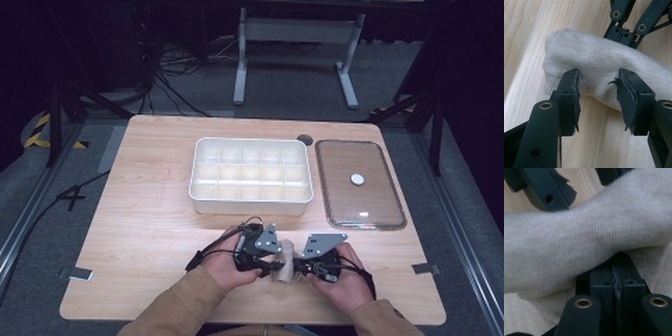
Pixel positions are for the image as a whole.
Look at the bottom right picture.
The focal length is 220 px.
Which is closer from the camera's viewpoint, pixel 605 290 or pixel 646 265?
pixel 605 290

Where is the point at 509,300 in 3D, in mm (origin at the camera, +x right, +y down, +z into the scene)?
(-43, 26, 117)

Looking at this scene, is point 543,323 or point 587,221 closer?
point 587,221

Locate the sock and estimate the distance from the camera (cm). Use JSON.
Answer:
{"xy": [587, 238], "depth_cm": 7.1}

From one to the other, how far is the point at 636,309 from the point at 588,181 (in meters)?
0.12

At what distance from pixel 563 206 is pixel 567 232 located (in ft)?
0.04

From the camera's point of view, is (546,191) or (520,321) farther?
(520,321)

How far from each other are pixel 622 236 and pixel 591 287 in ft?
0.07

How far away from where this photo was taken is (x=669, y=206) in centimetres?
7.2

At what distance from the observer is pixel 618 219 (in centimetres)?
7.0

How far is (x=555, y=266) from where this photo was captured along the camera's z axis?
71 millimetres

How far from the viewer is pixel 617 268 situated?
74 mm

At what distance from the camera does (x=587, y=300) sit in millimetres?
61

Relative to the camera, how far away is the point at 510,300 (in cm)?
11.7

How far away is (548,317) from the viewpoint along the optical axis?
4.05 inches

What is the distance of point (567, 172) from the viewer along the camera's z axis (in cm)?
15.8

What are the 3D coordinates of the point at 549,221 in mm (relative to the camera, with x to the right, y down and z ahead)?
(-13, -10, 70)

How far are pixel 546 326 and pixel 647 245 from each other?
6.9cm
